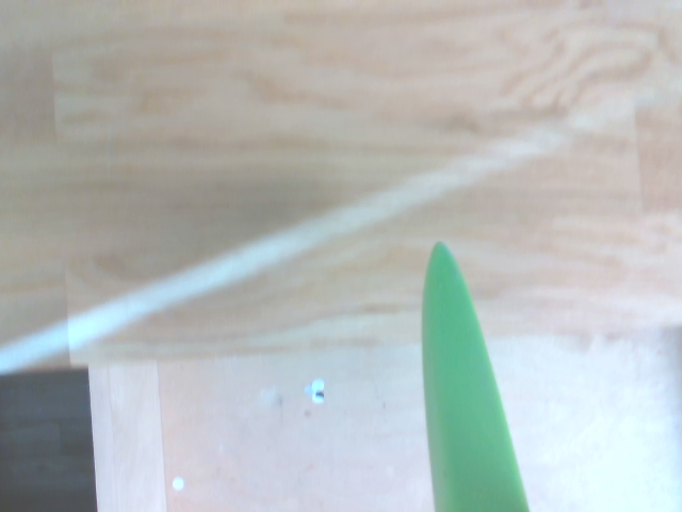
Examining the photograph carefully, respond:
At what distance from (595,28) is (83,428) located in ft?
3.90

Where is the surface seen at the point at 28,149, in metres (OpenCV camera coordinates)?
(-0.136, -0.043, 0.282)

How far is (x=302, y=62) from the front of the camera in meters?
0.28

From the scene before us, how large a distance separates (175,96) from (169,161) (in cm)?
2.8

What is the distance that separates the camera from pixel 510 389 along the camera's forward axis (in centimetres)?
46.6

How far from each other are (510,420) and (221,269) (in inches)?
11.00

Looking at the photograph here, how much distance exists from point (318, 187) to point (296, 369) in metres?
0.23

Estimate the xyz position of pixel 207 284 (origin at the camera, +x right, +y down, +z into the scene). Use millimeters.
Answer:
(-58, 15, 278)

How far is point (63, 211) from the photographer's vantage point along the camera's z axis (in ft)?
0.92

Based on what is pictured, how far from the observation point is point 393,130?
27.6 cm

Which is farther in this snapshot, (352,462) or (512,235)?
(352,462)

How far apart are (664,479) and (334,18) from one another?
394 mm

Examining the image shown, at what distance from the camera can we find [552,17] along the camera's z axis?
0.28 metres

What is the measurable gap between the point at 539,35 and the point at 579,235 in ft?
0.28

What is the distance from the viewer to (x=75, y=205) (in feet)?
0.92

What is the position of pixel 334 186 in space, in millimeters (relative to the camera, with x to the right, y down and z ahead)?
(-4, -28, 277)

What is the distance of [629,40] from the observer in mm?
274

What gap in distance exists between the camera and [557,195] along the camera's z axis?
10.77 inches

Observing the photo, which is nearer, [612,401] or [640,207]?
[640,207]

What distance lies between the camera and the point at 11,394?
1220 mm

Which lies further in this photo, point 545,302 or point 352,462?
point 352,462
